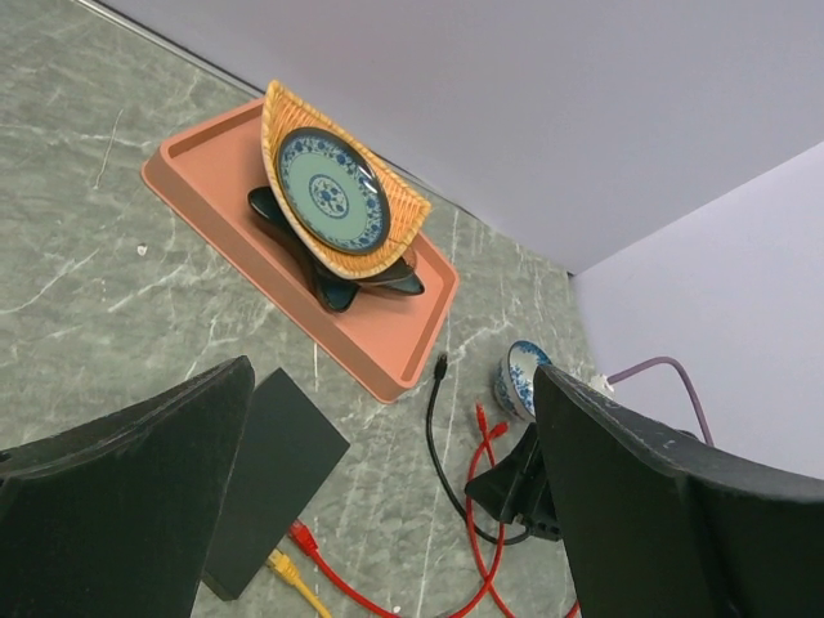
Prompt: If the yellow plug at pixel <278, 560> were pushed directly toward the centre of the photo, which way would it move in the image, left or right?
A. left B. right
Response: B

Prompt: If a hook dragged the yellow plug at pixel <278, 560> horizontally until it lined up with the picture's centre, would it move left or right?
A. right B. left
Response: A

